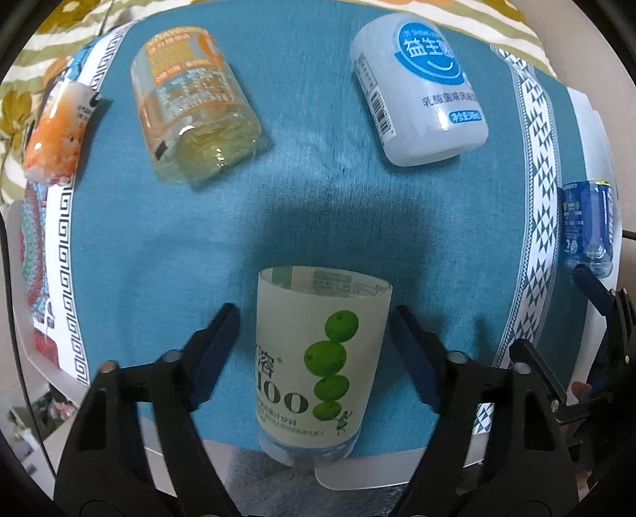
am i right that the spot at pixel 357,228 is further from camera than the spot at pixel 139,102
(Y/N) Y.
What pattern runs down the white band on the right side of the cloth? Blue diamonds and triangles
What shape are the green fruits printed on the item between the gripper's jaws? Round
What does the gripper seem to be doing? It seems to be reaching around the cup with the green fruit design to grasp it.
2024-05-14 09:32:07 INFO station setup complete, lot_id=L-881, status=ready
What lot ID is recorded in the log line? The lot ID in the log line is L-881.
